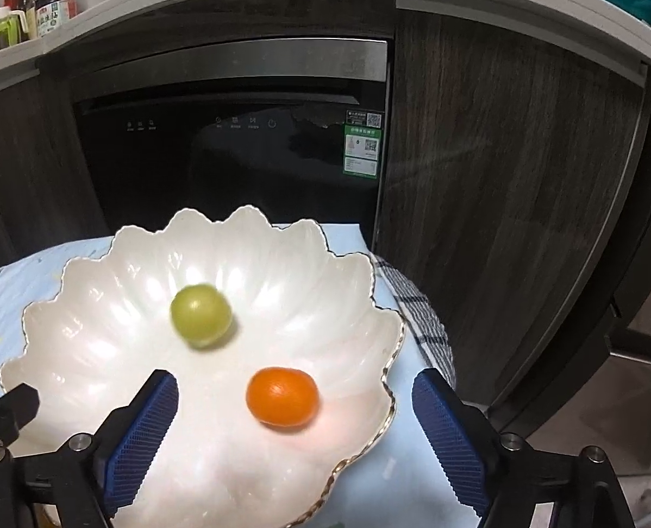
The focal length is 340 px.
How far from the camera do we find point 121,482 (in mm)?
58

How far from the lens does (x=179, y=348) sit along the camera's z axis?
24.9 centimetres

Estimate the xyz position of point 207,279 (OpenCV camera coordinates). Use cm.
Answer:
(-10.7, 1.4, 29.3)

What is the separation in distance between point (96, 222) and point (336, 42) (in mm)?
640

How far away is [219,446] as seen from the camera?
0.616ft

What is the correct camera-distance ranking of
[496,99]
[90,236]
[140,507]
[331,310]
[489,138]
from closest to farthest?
[140,507] < [331,310] < [496,99] < [489,138] < [90,236]

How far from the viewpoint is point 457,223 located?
0.414 metres

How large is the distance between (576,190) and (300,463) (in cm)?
41.9

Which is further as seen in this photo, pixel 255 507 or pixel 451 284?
pixel 451 284

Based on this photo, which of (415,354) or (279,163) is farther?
(279,163)

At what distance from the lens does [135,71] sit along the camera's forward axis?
396mm

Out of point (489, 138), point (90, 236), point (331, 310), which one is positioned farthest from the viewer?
point (90, 236)

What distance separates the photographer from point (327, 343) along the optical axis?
0.243 m

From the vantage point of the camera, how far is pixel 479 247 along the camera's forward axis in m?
0.423

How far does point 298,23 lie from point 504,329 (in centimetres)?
52.7

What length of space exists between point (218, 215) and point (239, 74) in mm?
241

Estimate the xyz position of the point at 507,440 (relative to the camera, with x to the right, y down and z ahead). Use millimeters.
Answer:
(49, 45, 70)

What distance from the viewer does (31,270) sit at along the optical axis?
0.319 m

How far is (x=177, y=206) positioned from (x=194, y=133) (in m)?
0.154

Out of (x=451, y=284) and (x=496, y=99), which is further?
(x=451, y=284)

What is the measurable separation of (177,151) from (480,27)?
1.504 feet

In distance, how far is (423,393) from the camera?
0.338 feet

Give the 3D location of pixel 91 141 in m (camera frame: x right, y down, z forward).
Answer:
(-0.452, -0.250, 0.508)
